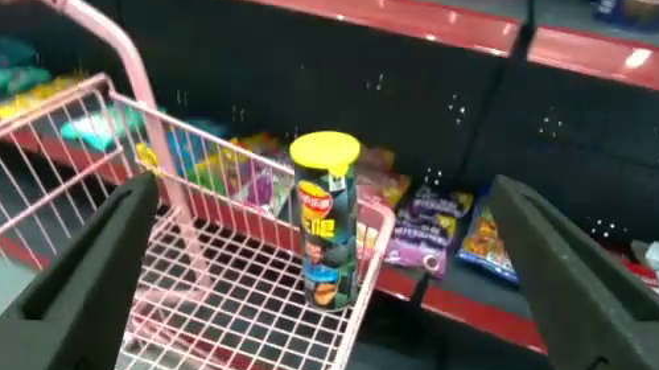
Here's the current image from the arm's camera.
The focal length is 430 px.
which one is more distant the surface at (461,114) or the surface at (559,253)

The surface at (461,114).

Can you tell if the surface at (476,118) is closer to the camera than the surface at (107,1)?

Yes.

What's the camera depth reading for the surface at (465,231) (centimetres)?

80.2 cm.

The surface at (561,81) and the surface at (27,91): which of them is farther from the lens?

The surface at (27,91).

